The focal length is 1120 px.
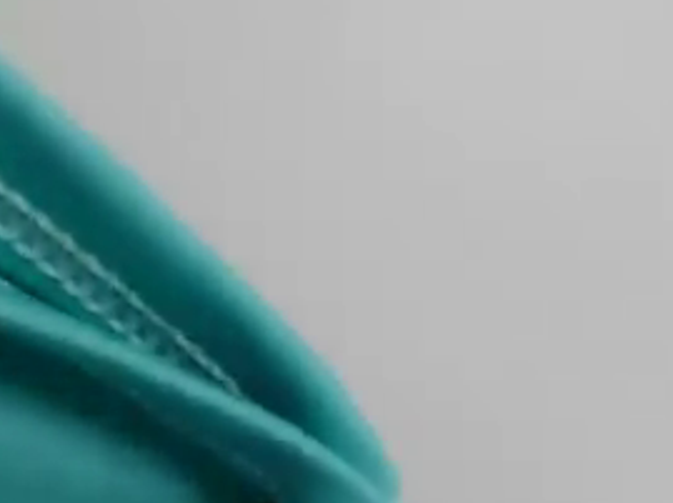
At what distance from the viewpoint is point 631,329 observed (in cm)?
46.4

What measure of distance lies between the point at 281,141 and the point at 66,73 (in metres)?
0.077

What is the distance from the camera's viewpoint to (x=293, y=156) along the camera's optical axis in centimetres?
42.0

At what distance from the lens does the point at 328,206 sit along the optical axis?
0.432 meters

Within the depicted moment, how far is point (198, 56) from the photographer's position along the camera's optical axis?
39.9cm

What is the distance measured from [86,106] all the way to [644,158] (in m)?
0.203

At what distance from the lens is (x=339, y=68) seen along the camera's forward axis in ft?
1.323

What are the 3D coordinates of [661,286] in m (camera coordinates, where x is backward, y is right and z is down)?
(-0.453, 0.133, 0.014)

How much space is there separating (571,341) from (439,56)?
0.140 metres

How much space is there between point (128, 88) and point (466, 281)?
149 millimetres

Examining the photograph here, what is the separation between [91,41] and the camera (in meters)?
0.394

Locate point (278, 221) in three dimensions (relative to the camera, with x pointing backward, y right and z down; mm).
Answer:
(-434, -22, -11)

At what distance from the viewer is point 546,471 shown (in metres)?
0.510

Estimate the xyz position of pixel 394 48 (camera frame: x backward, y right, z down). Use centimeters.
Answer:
(-39.9, 2.0, -7.0)

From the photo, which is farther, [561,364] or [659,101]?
[561,364]

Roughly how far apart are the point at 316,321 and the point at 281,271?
0.092ft

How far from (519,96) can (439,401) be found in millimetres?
144

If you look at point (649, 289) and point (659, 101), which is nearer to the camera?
point (659, 101)

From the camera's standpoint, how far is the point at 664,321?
463 mm

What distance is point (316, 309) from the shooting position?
0.459 meters

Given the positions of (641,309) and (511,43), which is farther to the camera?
(641,309)
